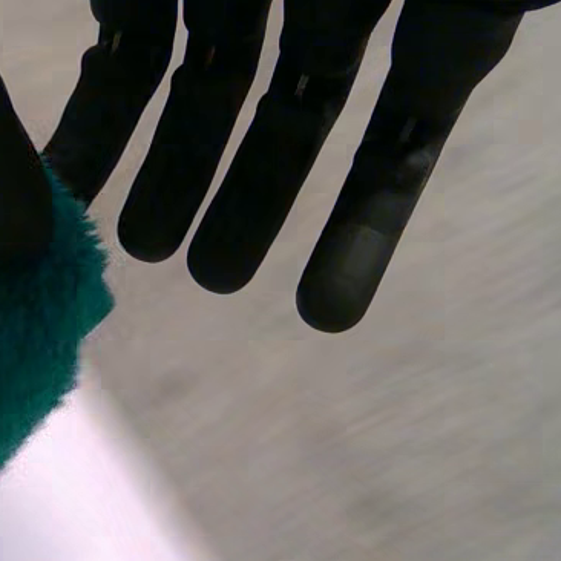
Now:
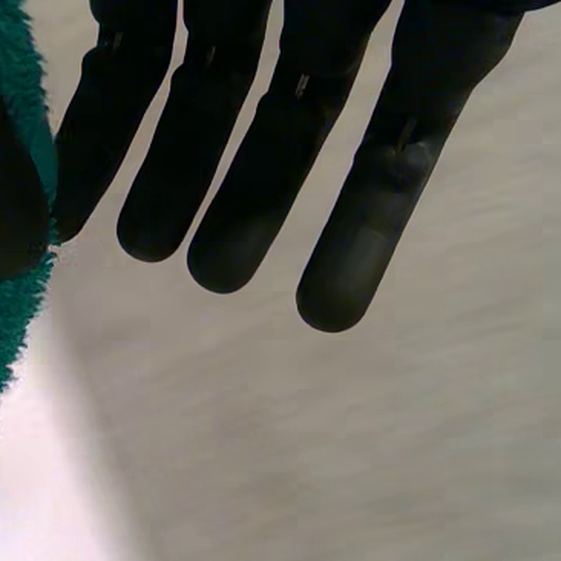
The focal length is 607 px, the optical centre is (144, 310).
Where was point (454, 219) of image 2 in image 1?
[444, 224]
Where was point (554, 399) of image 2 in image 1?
out of view
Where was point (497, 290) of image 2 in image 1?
[504, 284]
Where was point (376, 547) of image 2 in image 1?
out of view
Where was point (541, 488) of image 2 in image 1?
out of view
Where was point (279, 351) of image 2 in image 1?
[304, 391]
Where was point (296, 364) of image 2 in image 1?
[324, 400]
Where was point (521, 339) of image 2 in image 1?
[542, 327]
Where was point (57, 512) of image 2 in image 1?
out of view
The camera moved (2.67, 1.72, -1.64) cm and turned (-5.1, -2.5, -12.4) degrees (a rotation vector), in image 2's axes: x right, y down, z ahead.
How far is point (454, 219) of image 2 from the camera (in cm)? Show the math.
Match in image 1: (444, 224)
Lens distortion: small
Without the rotation = (444, 224) rotated by (5.1, 2.5, 12.4) degrees = (499, 238)
Parallax in x = 499 - 454 = 45 px
Pixels from centre = 499 - 144 = 355 px
Depth = (focal length * move right - pixels from centre * move ahead) / parallax = (607 * 2.67 - 355 * (-1.64)) / 45 = (1620.69 - (-582.2)) / 45 = 2202.89 / 45 = 49.0 cm
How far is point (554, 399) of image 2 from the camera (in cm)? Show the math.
Match in image 1: out of view, so can't triangulate
Depth by eye ≈ 45.9 cm
